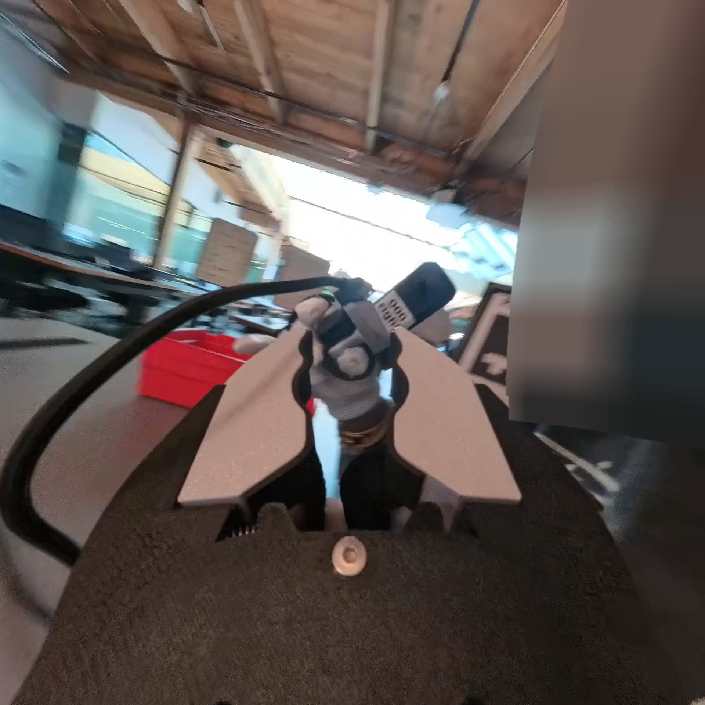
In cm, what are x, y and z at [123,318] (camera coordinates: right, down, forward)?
(-223.0, -33.5, 288.6)

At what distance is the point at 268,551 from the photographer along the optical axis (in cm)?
5.0

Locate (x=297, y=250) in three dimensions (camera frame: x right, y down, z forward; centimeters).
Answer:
(-28.6, -52.9, 153.0)

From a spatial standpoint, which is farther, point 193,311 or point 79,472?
point 79,472

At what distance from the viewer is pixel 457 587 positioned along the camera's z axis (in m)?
0.05

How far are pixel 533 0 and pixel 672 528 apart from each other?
11.089ft

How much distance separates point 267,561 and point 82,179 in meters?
6.27

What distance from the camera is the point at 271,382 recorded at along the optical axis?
0.306 feet

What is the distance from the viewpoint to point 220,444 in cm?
7.3

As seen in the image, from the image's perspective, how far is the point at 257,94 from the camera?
155.23 inches

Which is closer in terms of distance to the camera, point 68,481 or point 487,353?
point 68,481

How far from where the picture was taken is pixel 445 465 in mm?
68

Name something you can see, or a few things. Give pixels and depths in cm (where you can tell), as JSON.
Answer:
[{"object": "red bin", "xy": [179, 366], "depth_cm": 45.8}, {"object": "thick black cable", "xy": [114, 354]}, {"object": "grey table", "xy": [80, 415]}]

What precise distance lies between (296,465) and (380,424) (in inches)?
9.32

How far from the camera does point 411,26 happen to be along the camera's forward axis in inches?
97.92

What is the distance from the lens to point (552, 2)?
2.05 meters

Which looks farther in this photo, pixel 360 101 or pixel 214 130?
pixel 214 130

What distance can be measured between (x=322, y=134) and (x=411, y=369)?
16.384 feet
